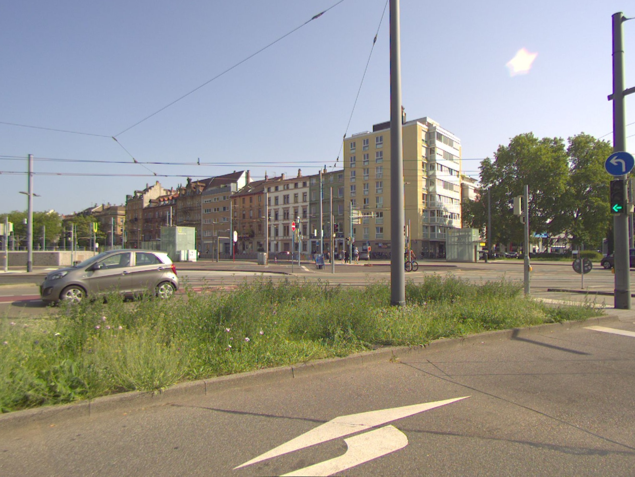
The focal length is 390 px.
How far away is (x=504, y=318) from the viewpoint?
709cm

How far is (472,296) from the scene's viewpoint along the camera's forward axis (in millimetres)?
9070

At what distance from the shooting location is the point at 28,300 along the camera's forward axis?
10.2 meters

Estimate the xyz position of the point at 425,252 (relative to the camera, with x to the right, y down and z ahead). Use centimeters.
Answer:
(1949, 242, 7136)

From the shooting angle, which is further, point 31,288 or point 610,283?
point 610,283

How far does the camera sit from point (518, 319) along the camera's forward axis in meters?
7.32

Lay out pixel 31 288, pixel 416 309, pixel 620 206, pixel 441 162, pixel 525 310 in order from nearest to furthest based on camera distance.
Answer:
pixel 416 309, pixel 525 310, pixel 31 288, pixel 620 206, pixel 441 162

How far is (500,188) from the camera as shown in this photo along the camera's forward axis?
64.2m

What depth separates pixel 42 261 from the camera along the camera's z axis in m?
35.8

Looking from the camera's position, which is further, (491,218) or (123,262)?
(491,218)

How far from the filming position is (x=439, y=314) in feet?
23.8

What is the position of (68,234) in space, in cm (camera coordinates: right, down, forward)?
(-2183, -30, 3337)

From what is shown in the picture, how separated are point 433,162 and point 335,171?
19.2 meters

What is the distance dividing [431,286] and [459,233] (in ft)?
150

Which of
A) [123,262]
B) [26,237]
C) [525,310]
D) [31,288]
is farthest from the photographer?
[26,237]

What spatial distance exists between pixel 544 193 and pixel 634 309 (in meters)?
58.1

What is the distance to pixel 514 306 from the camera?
8.19 m

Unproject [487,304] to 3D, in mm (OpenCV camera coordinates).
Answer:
(3609, 1340, 8436)

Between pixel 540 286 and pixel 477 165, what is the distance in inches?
2392

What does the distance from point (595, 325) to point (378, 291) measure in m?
4.07

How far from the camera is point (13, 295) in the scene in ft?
35.6

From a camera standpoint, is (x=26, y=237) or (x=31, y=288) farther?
(x=26, y=237)

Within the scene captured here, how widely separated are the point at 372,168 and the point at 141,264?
216 feet
